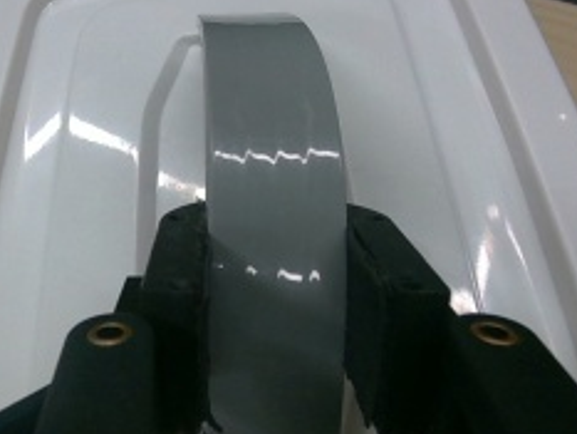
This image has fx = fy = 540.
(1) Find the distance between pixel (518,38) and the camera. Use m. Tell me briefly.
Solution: The range from the camera to pixel (518,38) is 0.153m.
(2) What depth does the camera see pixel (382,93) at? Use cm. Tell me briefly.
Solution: Measured from the camera, pixel (382,93) is 15.5cm away.
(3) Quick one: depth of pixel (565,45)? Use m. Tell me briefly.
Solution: The distance between the lens and pixel (565,45) is 0.366m.
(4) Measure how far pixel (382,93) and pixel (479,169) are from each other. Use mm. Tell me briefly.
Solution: The distance of pixel (382,93) from pixel (479,169) is about 36mm.
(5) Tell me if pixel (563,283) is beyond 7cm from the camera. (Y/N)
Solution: Y
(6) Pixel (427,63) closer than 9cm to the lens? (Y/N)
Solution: N
